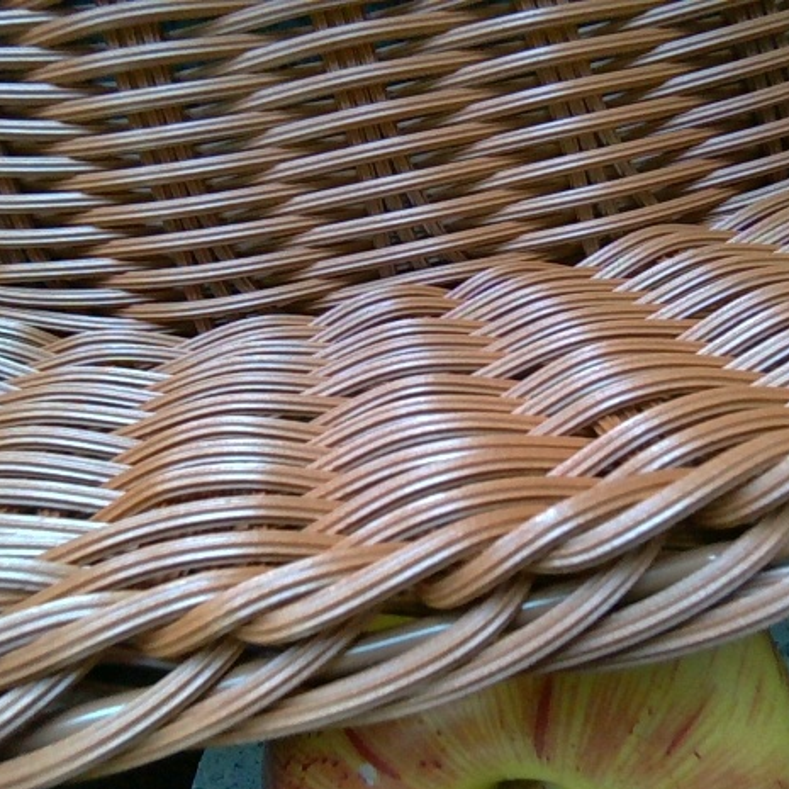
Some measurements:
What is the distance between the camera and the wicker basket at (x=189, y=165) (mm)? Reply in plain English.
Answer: In camera coordinates, the wicker basket at (x=189, y=165) has a depth of 105 mm.
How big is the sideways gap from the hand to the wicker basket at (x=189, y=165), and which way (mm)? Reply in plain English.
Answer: Measured sideways from the fingers, the position of the wicker basket at (x=189, y=165) is 50 mm left.
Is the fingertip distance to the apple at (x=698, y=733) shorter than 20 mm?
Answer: Nope.
